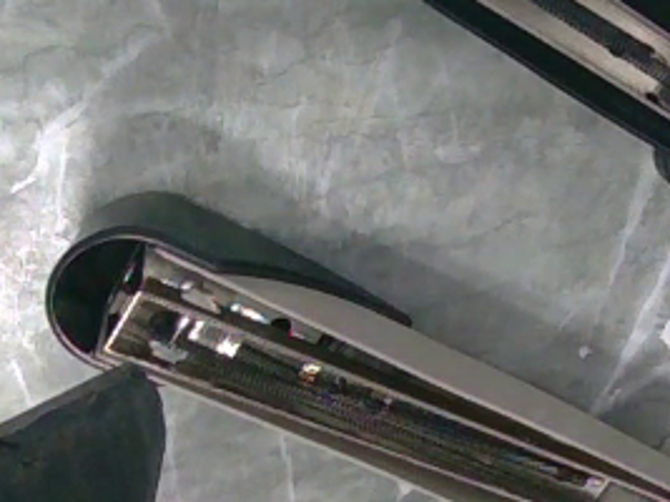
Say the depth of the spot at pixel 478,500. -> 0.214m
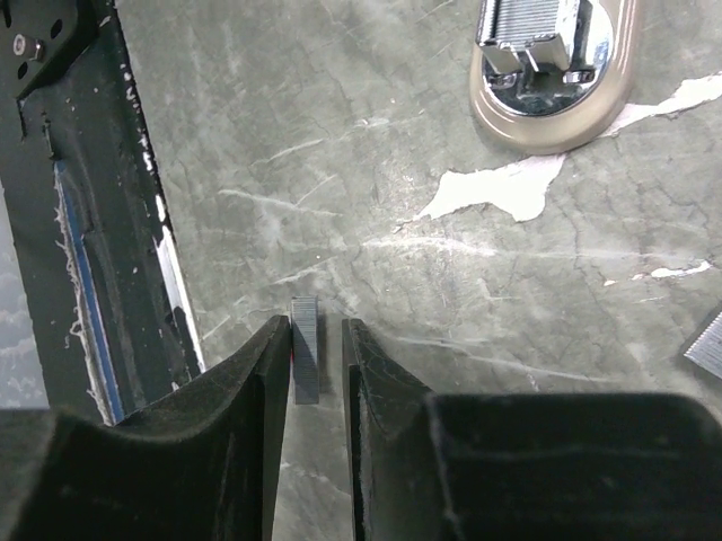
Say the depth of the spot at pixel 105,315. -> 0.217m
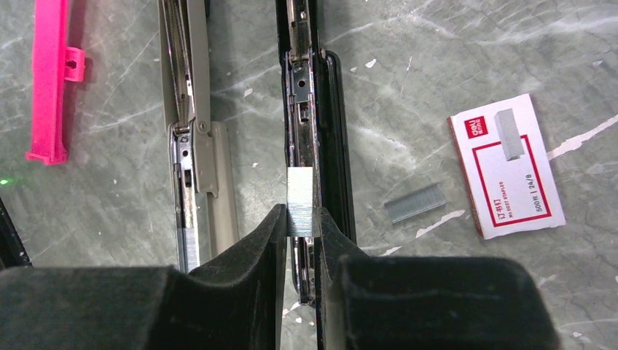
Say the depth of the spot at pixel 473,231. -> 0.177m
